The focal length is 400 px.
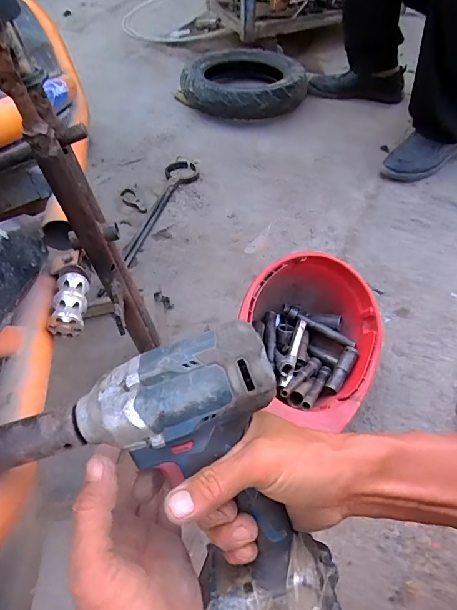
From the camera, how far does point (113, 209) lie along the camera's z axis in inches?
36.64

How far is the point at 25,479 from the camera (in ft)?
0.97

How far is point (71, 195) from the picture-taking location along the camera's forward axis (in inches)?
14.99

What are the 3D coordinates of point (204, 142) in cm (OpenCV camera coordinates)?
(-6.3, -43.0, 106.2)

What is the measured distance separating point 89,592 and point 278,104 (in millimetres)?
1204

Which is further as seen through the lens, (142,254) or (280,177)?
(280,177)

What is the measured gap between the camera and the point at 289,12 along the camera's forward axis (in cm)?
122.4

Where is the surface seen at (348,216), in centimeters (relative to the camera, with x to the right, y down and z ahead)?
(26.8, -19.7, 89.8)

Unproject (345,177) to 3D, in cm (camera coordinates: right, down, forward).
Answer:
(28.1, -30.5, 96.6)

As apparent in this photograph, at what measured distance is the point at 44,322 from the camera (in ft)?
1.30

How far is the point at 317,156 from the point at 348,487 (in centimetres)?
91.8

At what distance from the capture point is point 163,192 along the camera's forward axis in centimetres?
94.0

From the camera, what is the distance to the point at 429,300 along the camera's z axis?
29.95 inches

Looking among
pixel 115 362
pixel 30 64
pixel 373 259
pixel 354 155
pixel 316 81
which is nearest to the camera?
pixel 30 64

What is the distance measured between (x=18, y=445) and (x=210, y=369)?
136mm

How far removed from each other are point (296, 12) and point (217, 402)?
1.37m

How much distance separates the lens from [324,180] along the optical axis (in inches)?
38.14

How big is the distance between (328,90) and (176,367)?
1.20m

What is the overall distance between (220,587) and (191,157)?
951mm

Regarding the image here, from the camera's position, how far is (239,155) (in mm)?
1017

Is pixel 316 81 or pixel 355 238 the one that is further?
pixel 316 81

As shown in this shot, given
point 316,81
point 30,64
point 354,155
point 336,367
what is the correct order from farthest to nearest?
point 316,81, point 354,155, point 336,367, point 30,64

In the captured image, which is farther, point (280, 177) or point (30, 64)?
point (280, 177)
